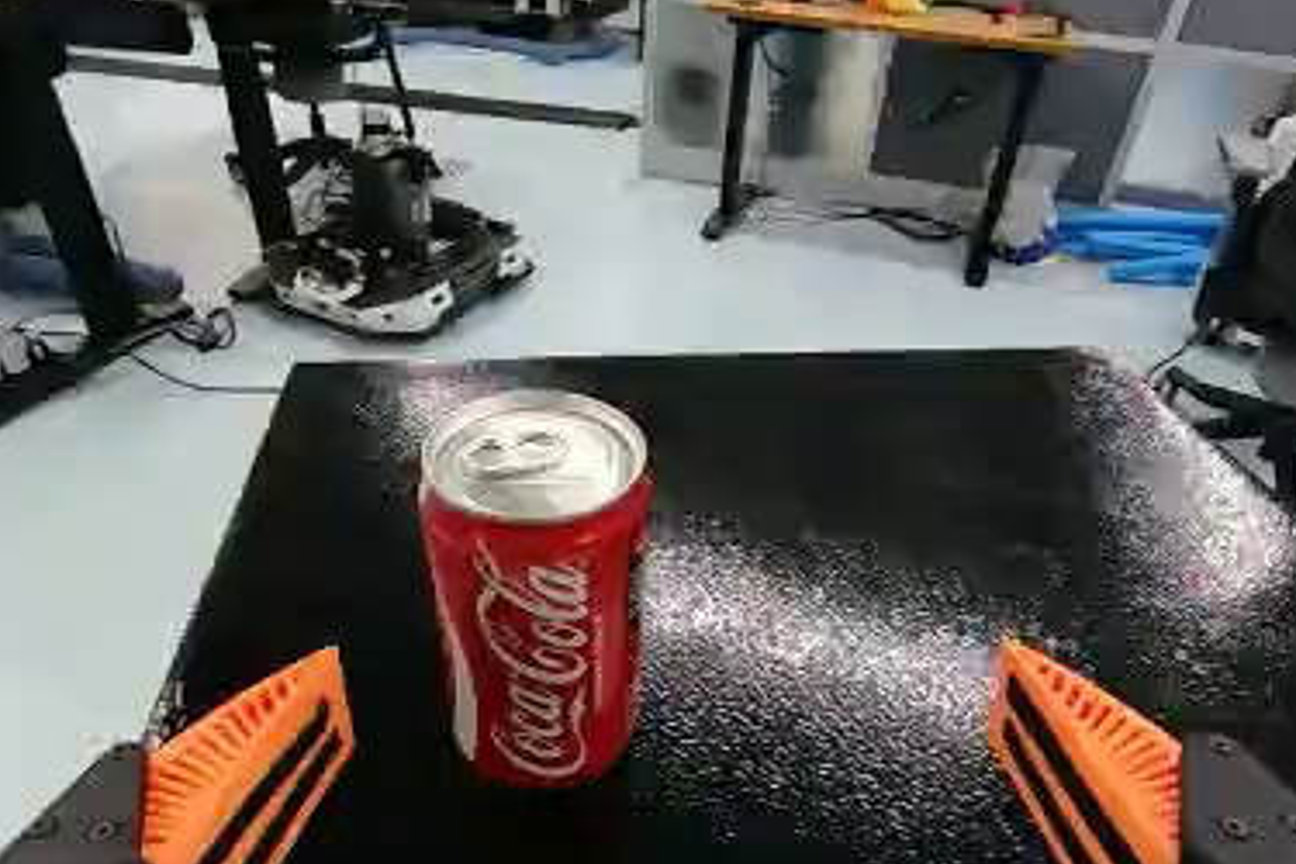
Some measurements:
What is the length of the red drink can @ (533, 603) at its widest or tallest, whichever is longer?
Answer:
Roughly 11.6cm at its longest.
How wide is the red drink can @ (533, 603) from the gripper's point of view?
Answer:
About 5.3cm, judging by the image.
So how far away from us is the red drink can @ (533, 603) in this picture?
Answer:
Around 20.7cm.
